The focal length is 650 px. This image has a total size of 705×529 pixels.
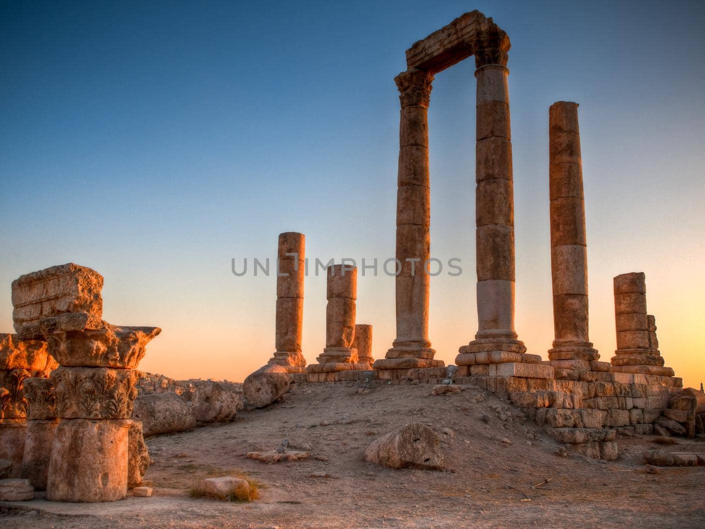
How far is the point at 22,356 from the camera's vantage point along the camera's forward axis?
355 inches

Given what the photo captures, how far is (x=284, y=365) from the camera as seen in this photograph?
21.7m

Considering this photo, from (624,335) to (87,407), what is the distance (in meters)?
18.9

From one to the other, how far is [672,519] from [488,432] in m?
4.62

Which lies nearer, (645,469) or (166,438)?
(645,469)

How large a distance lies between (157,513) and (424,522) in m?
2.91

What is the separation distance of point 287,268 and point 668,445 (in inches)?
508

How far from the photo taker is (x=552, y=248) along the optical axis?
1872 centimetres

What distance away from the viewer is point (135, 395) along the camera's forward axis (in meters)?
8.06

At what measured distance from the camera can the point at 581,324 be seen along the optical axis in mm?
18042

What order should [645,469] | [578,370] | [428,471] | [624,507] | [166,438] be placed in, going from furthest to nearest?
[578,370]
[166,438]
[645,469]
[428,471]
[624,507]

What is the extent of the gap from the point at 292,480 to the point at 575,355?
10.7 metres

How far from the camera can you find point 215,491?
8.01m

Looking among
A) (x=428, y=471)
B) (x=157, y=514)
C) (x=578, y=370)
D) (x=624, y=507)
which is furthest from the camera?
(x=578, y=370)

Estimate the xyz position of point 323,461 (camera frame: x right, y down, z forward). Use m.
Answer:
(-0.47, 3.18, 10.57)

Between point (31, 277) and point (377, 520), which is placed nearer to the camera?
point (377, 520)

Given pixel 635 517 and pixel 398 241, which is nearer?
pixel 635 517

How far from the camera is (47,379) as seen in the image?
26.9ft

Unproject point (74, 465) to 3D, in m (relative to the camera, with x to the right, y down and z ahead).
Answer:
(-3.18, 2.29, 7.44)

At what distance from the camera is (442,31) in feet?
60.0

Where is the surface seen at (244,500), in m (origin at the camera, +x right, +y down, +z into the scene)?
(-1.31, 2.87, 7.95)

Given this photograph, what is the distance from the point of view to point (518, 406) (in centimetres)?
1370

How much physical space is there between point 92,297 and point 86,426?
5.26 ft
